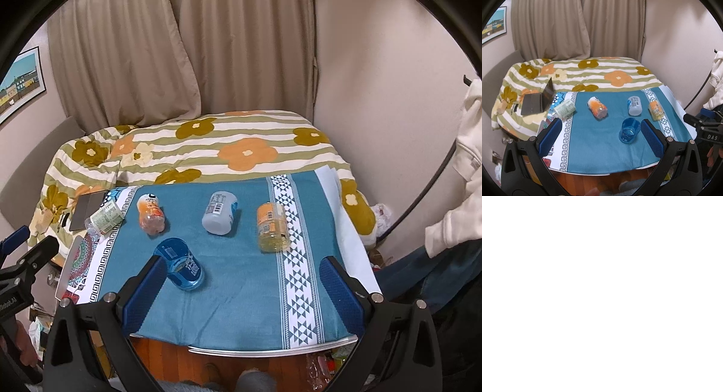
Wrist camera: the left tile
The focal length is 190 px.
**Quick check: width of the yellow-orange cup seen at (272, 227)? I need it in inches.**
2.4

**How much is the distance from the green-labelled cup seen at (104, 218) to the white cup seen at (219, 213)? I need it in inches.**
13.1

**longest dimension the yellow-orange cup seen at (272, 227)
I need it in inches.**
4.2

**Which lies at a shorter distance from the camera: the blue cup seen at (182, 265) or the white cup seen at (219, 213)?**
blue cup

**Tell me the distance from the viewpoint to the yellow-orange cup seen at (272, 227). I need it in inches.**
14.0

